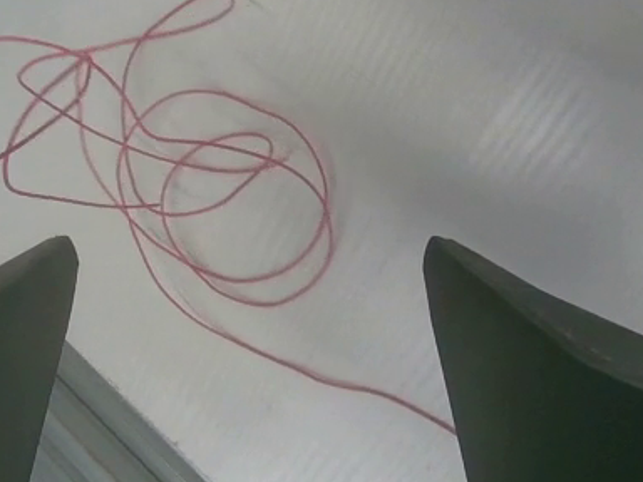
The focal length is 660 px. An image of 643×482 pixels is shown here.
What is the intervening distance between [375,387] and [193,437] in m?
0.087

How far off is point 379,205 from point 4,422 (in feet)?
0.502

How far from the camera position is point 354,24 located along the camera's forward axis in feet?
0.749

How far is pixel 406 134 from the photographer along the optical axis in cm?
22.7

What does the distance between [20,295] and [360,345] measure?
15.0cm

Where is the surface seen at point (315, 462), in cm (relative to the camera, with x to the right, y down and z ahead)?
(-0.3, 8.5, 25.8)

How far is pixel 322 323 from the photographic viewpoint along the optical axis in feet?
0.814

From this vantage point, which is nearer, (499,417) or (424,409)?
(499,417)

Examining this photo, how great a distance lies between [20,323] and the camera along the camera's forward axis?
113mm

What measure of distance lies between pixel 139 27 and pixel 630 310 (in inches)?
8.22

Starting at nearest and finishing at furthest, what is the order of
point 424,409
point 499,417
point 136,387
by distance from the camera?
point 499,417 < point 424,409 < point 136,387

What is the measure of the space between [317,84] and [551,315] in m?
0.153

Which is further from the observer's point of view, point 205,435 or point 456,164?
point 205,435

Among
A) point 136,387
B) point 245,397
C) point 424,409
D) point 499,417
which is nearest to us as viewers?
point 499,417

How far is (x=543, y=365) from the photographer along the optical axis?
0.316ft

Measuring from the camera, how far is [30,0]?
27.8cm

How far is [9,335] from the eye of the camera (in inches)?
4.25

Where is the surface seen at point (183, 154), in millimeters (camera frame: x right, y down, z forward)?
(-57, -36, 260)

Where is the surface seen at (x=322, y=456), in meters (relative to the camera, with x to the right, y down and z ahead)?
(0.000, 0.082, 0.256)

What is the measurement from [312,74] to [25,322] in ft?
0.497

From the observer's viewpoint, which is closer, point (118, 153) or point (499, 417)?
point (499, 417)

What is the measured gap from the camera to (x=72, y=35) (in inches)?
10.72

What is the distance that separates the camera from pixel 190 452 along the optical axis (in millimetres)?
280
